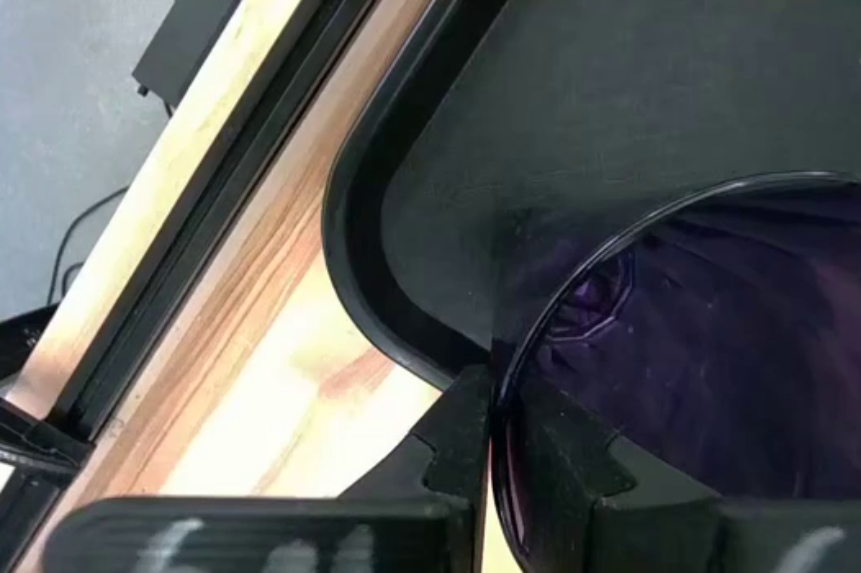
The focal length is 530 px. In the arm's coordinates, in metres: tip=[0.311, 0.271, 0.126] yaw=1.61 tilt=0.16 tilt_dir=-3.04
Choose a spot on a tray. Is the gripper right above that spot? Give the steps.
Tray: pixel (557, 108)
Spot straight below the gripper: (480, 286)
Error right in the picture ≈ 0.032 m
Error up in the picture ≈ 0.077 m
Picture right, in the arm's axes = (cos(yaw), sin(yaw)) = (cos(1.61), sin(1.61)) = (-0.039, 0.999)
Picture up, in the arm's axes = (-sin(yaw), cos(yaw)) = (-0.999, -0.039)
Move = error right * picture right + error up * picture up = 0.032 * (-0.039, 0.999) + 0.077 * (-0.999, -0.039) = (-0.078, 0.029) m
Target = tip + move = (0.311, 0.271) + (-0.078, 0.029) = (0.233, 0.300) m
Length of the move = sqrt((-0.078)^2 + 0.029^2) = 0.083 m
Lined up (within 0.02 m)? 0.083 >= 0.02, so no
